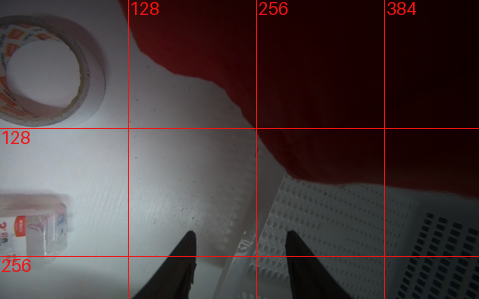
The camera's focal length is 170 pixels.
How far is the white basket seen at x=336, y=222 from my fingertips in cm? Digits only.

21.9

